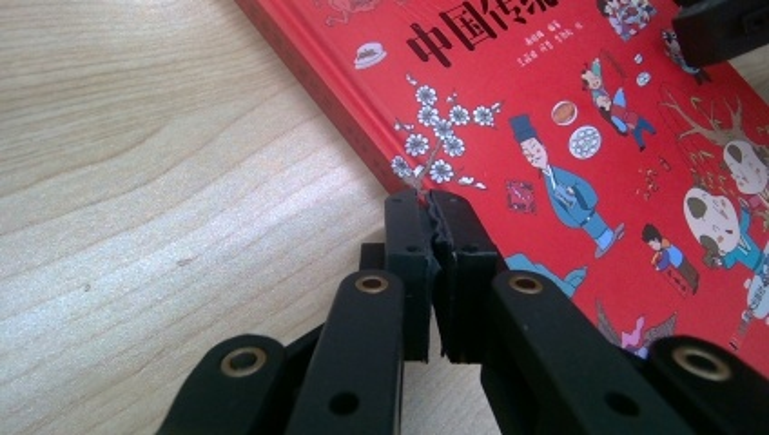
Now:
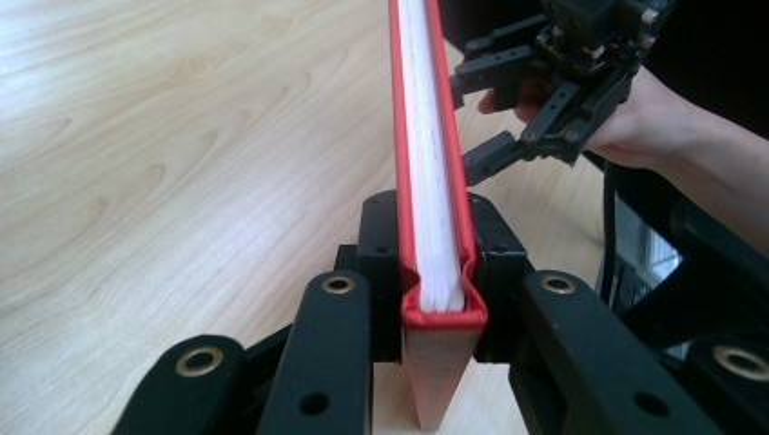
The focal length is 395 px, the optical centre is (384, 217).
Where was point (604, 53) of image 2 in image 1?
out of view
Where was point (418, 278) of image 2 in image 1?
moved
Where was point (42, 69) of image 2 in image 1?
out of view
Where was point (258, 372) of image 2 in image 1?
on the gripper
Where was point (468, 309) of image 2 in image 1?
moved
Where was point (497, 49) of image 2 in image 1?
out of view
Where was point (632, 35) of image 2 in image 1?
moved
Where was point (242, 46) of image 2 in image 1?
out of view
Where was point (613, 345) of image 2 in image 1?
on the gripper
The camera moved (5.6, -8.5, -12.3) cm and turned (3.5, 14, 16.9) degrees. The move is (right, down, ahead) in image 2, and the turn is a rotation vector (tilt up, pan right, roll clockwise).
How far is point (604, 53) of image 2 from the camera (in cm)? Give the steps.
In image 1: out of view, so can't triangulate
Estimated depth ≈ 22.7 cm
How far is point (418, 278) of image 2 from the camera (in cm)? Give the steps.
In image 1: it moved, so can't triangulate
Estimated depth ≈ 7.5 cm
